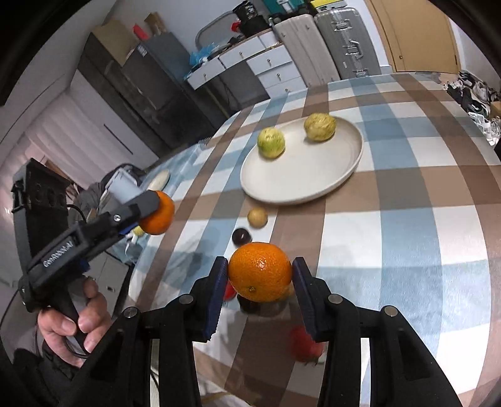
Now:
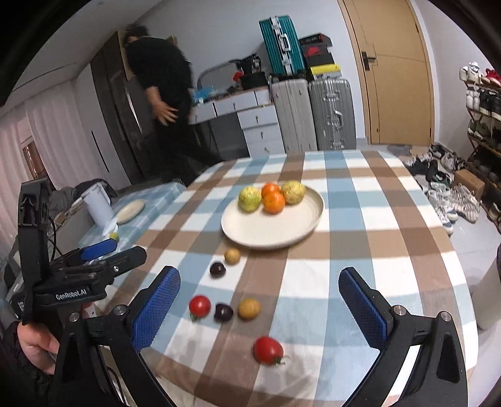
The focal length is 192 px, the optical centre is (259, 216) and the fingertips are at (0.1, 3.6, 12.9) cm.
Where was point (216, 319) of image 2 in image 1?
[244, 301]
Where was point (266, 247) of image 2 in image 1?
[298, 201]
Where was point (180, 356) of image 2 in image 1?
[208, 347]
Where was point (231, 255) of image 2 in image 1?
[254, 216]
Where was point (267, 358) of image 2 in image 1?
[301, 355]
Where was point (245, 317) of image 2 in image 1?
[276, 300]
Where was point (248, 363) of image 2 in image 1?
[281, 358]
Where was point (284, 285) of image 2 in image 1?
[323, 250]
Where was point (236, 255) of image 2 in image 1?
[261, 216]
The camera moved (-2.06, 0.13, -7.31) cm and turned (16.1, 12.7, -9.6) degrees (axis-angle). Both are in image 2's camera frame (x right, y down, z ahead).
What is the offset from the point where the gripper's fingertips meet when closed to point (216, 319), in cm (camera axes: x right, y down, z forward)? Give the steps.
Same point in image 1: (244, 301)
Lens distortion: too large to triangulate
Depth ~ 22.5 cm
Right of the camera ~ -5.7 cm
Down from the camera ~ 13.7 cm
Offset = (right, down, depth) - fingertips = (-5.7, 13.7, 22.5) - (0.1, 3.6, 12.9) = (-5.8, 10.1, 9.6) cm
Is that point where the fingertips would close? no
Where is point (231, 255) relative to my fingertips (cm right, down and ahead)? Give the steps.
Same point in image 1: (254, 216)
Lens distortion: small
Corrected for the turn = (254, 216) rotated by (-16.1, -12.7, 9.6) degrees = (205, 268)
Disparity in x = 205 - 231 = -26 px
Pixels from centre = 205 - 259 = -54 px
Depth = (focal length * move right - pixels from centre * move ahead) / disparity = (192 * (-2.06) - (-54) * (-7.31)) / (-26) = (-395.52 - 394.74) / (-26) = -790.26 / (-26) = 30.4 cm
Right of the camera = (x - centre x) * depth / focal length = (231 - 259) * 30.4 / 192 = -4.4 cm
Down from the camera = (y - centre y) * depth / focal length = (255 - 216) * 30.4 / 192 = 6.2 cm
Offset = (right, down, depth) - fingertips = (-4.4, 6.2, 30.4) - (0.1, 3.6, 12.9) = (-4.5, 2.6, 17.5) cm
Is that point where the fingertips would close? no
